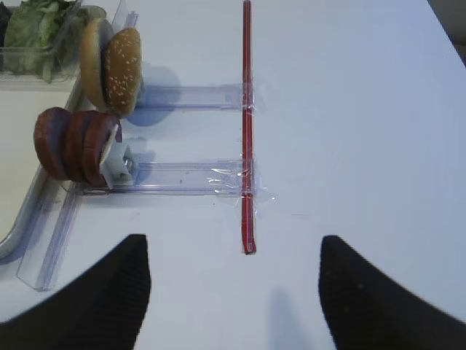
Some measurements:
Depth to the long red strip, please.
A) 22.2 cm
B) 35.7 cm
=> B
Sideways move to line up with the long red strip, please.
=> right: 1.5 cm
